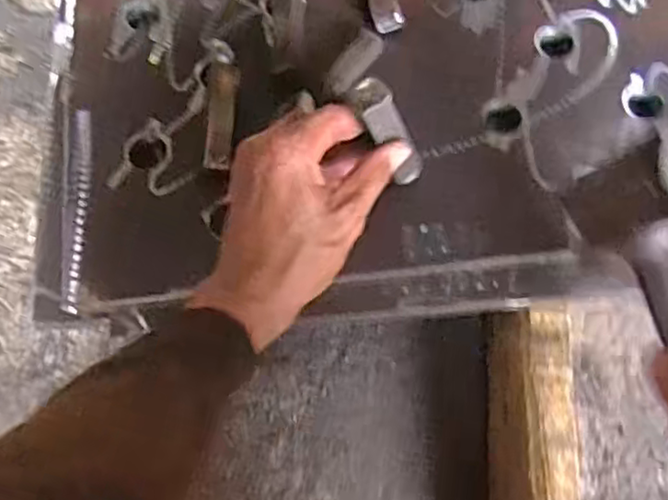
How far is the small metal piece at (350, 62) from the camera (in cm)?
46.9
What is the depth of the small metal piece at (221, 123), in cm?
44.2
